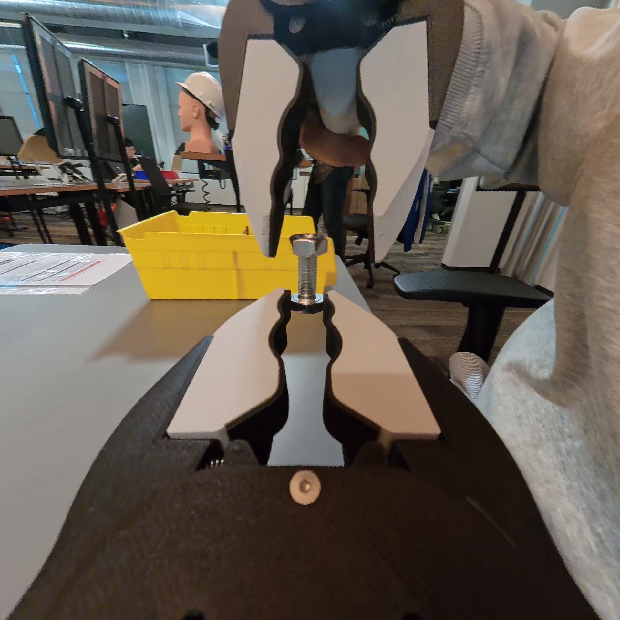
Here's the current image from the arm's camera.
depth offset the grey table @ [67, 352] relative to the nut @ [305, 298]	14.5 centimeters
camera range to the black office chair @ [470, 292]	38.9 centimeters
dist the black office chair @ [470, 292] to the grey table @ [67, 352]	51.4 centimeters
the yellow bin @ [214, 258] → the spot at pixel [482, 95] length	32.0 centimeters
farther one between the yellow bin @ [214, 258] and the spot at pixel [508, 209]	the spot at pixel [508, 209]
